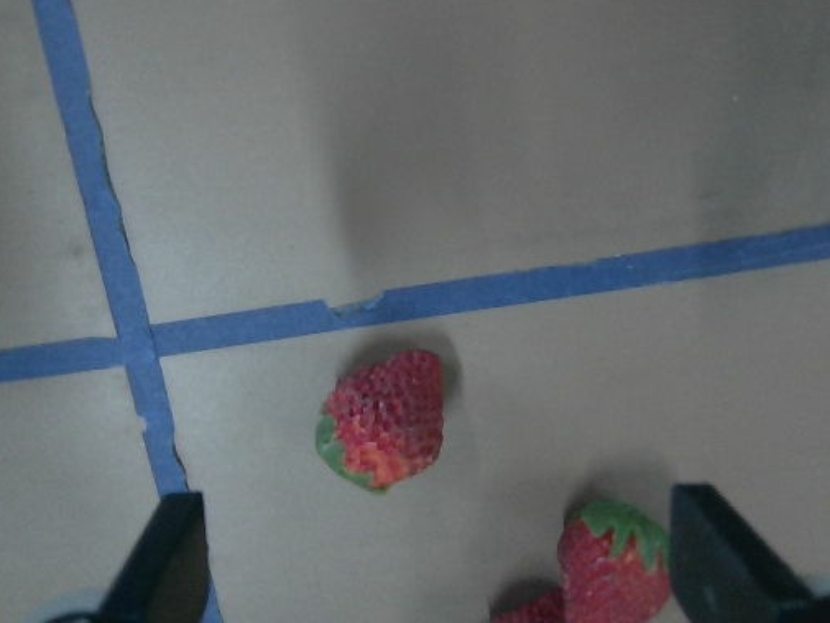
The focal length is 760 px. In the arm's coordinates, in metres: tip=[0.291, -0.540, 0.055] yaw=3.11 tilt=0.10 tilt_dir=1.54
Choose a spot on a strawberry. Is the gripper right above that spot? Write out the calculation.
Strawberry: pixel (378, 434)
Where the gripper would land: (424, 435)
Offset right in the image: about -0.012 m
Offset up in the image: about 0.003 m
Image right, in the arm's axes = (cos(yaw), sin(yaw)) = (cos(3.11), sin(3.11)) = (-1.000, 0.032)
Image up, in the arm's axes = (-sin(yaw), cos(yaw)) = (-0.032, -1.000)
Move = offset right * image right + offset up * image up = -0.012 * (-1.000, 0.032) + 0.003 * (-0.032, -1.000) = (0.012, -0.003) m
Goal = tip + move = (0.291, -0.540) + (0.012, -0.003) = (0.303, -0.543) m
Length of the move = sqrt(0.012^2 + (-0.003)^2) = 0.012 m
Lined up (within 0.02 m)? 0.012 < 0.02, so yes
